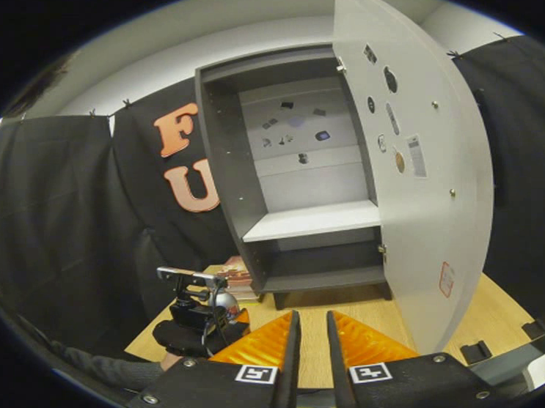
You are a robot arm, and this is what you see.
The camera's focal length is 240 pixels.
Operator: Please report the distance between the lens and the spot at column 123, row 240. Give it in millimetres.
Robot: 909
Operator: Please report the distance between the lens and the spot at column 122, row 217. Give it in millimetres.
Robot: 897
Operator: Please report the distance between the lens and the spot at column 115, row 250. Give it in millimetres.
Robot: 917
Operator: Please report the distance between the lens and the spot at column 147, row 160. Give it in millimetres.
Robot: 877
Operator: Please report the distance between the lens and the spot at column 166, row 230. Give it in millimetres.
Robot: 912
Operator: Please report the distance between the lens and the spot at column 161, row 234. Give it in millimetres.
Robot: 915
